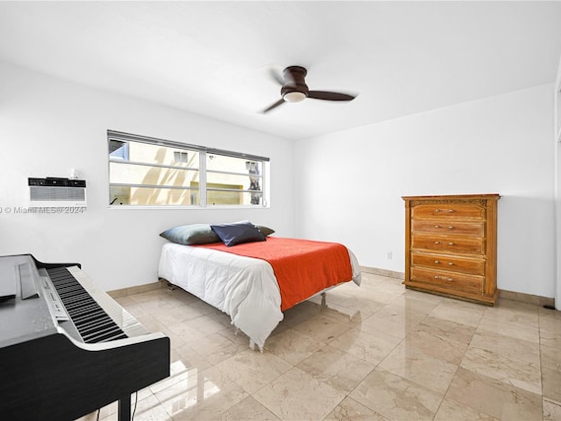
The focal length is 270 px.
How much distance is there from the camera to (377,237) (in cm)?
452

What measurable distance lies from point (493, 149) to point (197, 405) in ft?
13.7

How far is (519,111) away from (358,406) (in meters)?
3.77

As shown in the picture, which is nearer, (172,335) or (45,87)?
(172,335)

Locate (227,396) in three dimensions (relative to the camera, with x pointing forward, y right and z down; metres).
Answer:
(1.63, -0.32, 1.12)

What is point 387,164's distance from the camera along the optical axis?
440 centimetres

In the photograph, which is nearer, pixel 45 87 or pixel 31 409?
pixel 31 409

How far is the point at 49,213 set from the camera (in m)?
2.82

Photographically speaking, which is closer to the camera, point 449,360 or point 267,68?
point 449,360

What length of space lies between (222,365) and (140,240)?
86.9 inches

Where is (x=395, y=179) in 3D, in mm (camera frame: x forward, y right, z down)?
(4326, 1801, -481)

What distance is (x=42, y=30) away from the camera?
6.92 feet

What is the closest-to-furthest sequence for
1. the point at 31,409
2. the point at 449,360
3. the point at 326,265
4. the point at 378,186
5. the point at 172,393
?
the point at 31,409
the point at 172,393
the point at 449,360
the point at 326,265
the point at 378,186

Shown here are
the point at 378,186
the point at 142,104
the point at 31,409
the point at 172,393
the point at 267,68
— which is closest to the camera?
the point at 31,409

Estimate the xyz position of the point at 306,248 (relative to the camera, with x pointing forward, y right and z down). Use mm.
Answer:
(2944, 271, 414)

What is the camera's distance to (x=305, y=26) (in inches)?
83.1

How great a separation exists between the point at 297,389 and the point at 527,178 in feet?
11.7

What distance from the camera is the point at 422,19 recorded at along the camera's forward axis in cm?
206

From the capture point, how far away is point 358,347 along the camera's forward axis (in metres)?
2.22

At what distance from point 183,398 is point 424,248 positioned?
3.23 meters

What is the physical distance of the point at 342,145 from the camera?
4.96 m

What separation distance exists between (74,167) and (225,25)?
7.53 feet

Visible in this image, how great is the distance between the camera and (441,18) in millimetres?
2055
